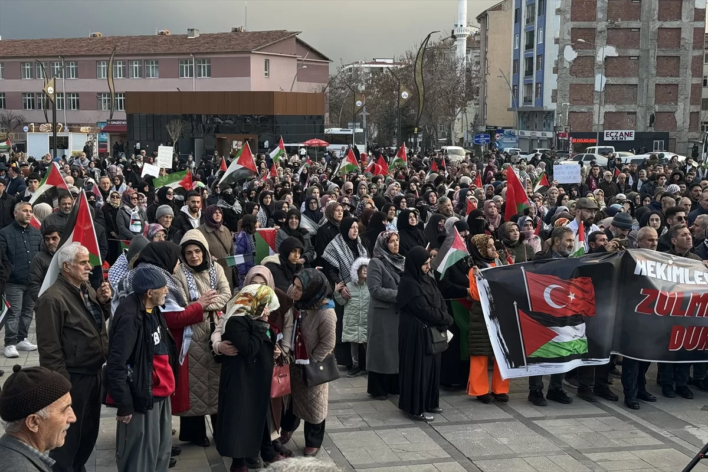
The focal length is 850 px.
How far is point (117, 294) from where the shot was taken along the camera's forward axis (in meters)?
6.29

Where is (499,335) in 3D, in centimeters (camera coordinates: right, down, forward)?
(140, 96, 817)

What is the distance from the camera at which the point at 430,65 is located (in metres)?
72.2

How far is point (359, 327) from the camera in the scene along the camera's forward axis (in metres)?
9.16

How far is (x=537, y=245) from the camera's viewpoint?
11.0 meters

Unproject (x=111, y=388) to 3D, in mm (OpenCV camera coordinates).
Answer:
(-1518, 953, 5305)

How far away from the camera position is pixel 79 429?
18.3ft

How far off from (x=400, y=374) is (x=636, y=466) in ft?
7.22

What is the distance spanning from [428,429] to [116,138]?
6796cm

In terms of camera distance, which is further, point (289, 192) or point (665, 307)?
point (289, 192)

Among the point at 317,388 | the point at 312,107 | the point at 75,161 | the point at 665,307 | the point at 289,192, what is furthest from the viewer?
the point at 312,107

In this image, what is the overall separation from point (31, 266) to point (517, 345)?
16.6 ft

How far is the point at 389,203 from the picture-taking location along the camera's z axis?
466 inches

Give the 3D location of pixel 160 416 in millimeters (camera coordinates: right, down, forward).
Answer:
(-1315, 1226, 5773)

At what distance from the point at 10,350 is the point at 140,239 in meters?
2.56

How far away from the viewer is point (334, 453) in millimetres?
6902

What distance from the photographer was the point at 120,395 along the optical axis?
17.4 feet

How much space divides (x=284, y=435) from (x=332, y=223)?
4.41 m

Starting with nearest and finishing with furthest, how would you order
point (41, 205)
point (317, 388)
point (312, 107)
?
1. point (317, 388)
2. point (41, 205)
3. point (312, 107)

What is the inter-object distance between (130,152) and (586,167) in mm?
32003

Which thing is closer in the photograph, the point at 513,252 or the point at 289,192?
the point at 513,252

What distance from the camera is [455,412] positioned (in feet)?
26.3

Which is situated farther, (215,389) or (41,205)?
(41,205)
